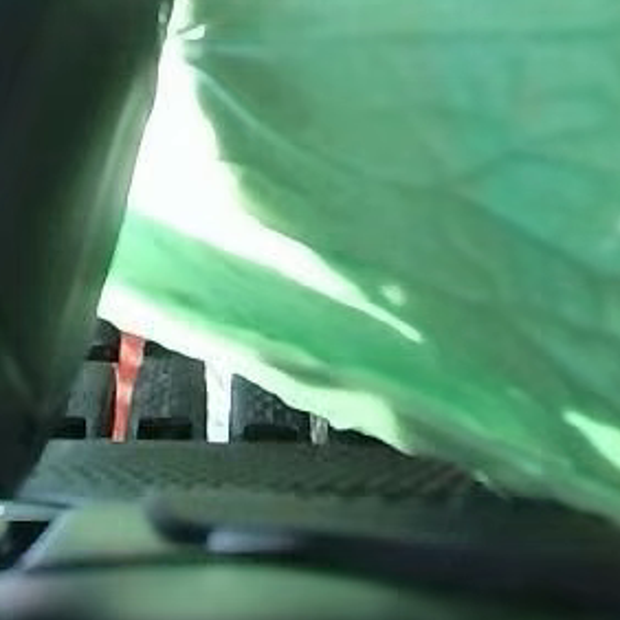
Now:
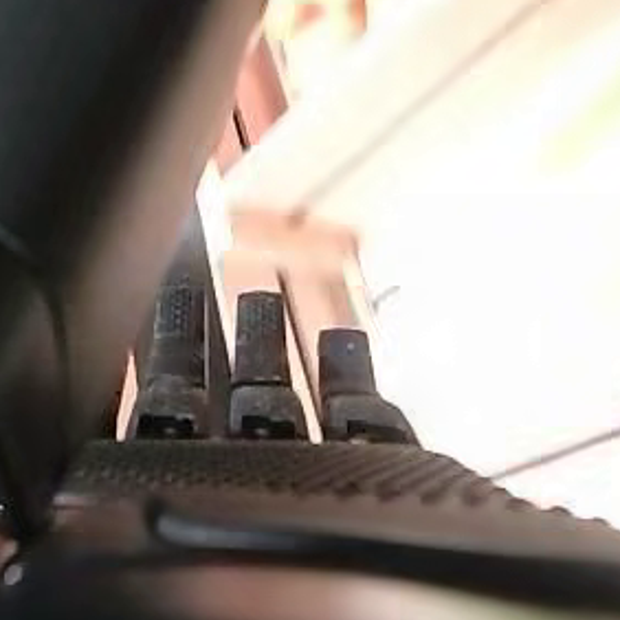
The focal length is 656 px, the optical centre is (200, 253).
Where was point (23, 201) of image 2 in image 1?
on the gripper
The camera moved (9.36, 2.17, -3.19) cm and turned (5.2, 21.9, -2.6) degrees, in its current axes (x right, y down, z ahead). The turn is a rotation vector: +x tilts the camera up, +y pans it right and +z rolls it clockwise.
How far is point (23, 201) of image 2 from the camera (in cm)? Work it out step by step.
Match in image 1: it moves with the camera, so can't triangulate
Depth ≈ 5.6 cm
